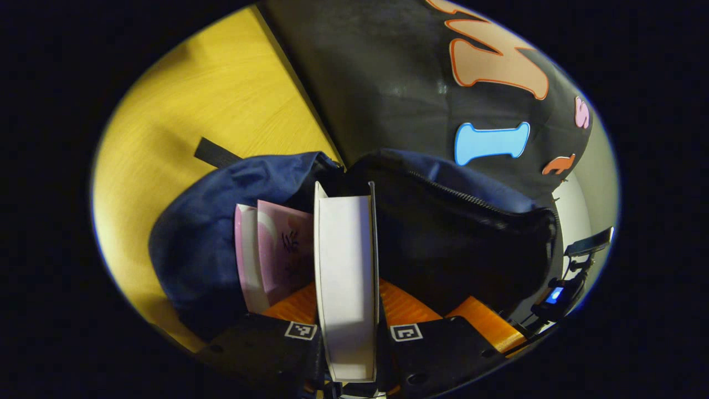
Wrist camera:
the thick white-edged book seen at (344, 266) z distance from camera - 9.0 cm.
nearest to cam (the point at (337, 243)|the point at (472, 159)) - The point at (337, 243).
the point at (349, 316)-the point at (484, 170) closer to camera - The point at (349, 316).
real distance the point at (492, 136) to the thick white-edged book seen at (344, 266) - 49.1 cm.
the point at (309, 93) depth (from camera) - 32.4 cm.
